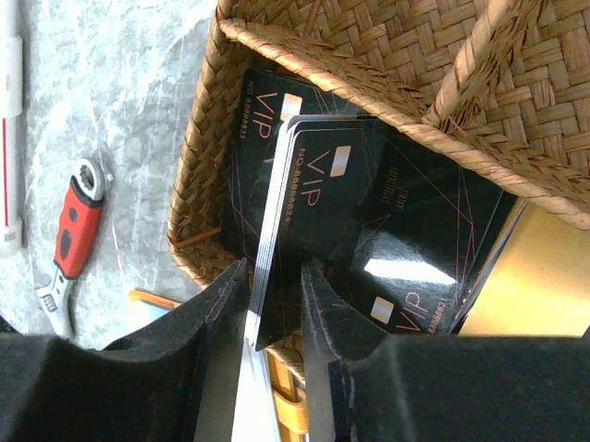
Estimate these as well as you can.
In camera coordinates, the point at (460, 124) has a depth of 5 inches.
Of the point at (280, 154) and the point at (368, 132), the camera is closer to the point at (280, 154).
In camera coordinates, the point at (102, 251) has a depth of 13 inches.
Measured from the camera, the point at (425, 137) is 4 inches away.
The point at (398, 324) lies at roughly 6 inches from the camera.
